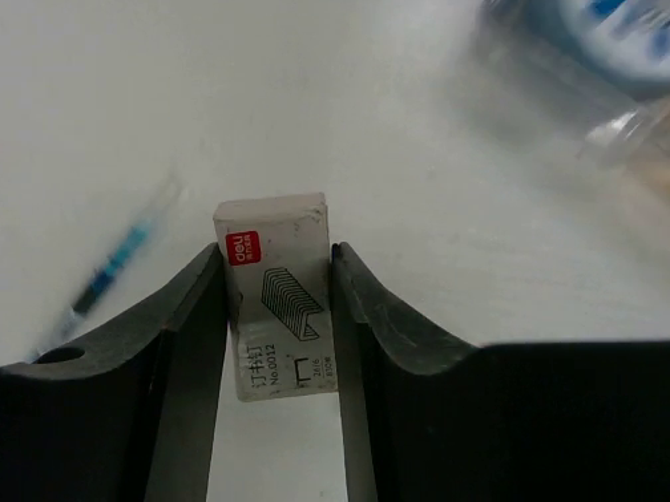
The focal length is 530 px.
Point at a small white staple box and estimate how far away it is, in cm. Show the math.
Position in the image: (275, 302)
Endpoints: (268, 197), (287, 396)
Span in pixels = sqrt((287 - 268)^2 + (396 - 197)^2) = 200 px
True span ≈ 5.3 cm
Depth = focal length * true span / span in pixels = 530 * 5.3 / 200 = 14.0 cm
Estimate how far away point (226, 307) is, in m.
0.114
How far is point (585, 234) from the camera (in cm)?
21.6
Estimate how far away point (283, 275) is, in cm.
13.7
